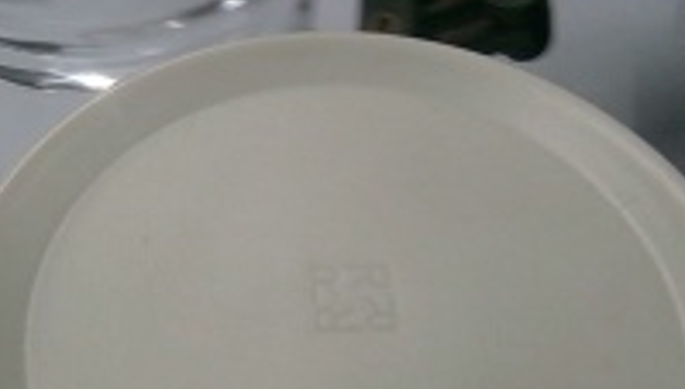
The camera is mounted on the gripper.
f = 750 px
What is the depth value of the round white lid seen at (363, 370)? It's roughly 0.070 meters from the lens.
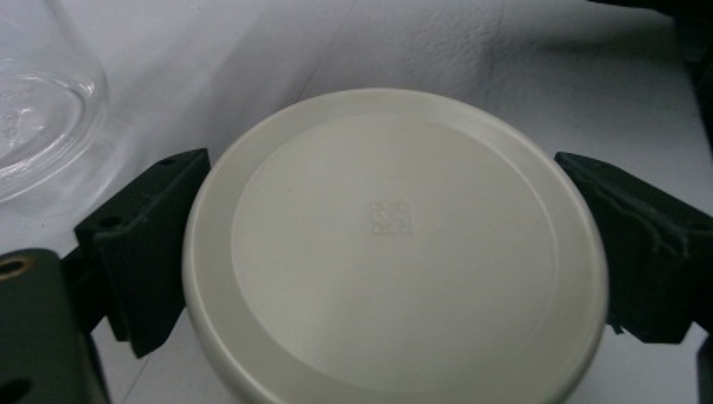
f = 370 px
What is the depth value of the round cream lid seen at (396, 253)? It's roughly 0.071 meters from the lens.
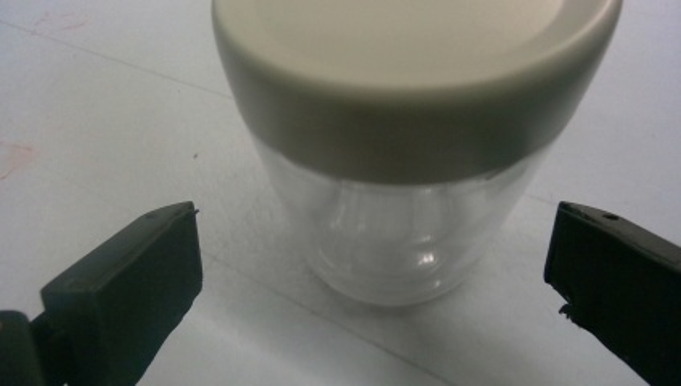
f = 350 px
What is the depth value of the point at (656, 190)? It's roughly 0.167 meters from the lens.
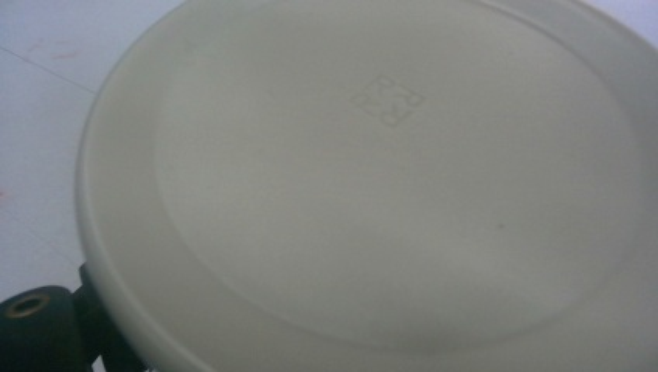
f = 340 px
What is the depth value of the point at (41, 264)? It's roughly 0.170 meters from the lens.
